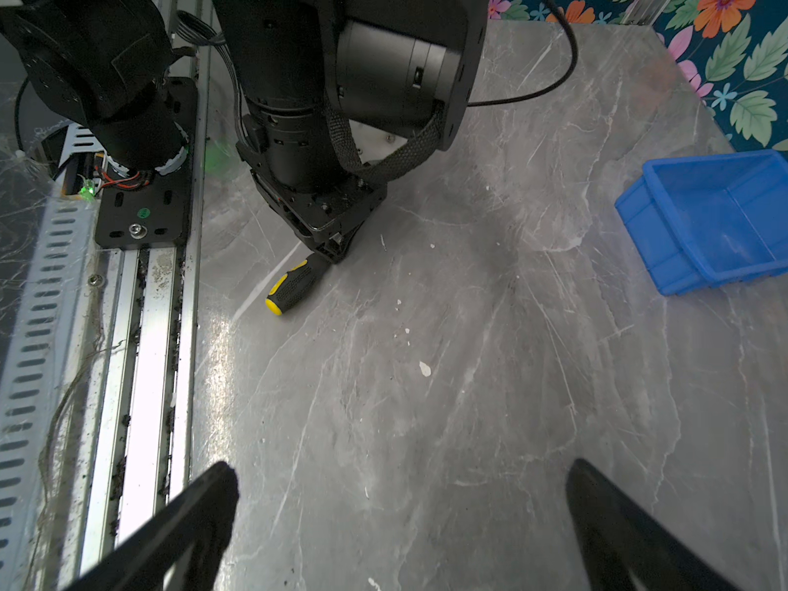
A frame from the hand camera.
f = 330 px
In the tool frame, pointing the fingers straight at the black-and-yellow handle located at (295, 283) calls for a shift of 8.2 centimetres left and 4.3 centimetres down.
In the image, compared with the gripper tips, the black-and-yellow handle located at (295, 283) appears higher.
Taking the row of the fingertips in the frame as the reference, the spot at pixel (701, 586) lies below it.
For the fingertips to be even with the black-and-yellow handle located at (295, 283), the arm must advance 20.4 centimetres.
